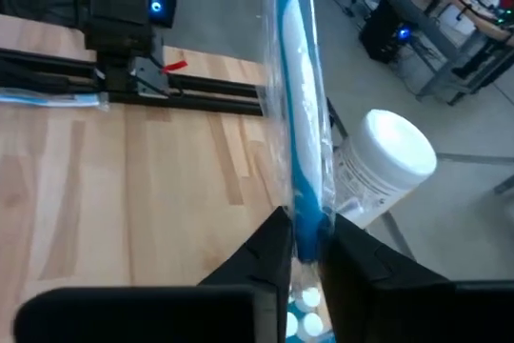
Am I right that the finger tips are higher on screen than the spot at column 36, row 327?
Yes.
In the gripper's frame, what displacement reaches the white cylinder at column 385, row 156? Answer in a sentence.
It's 109 millimetres to the right, 54 millimetres down and 236 millimetres forward.
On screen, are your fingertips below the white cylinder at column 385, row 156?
Yes.
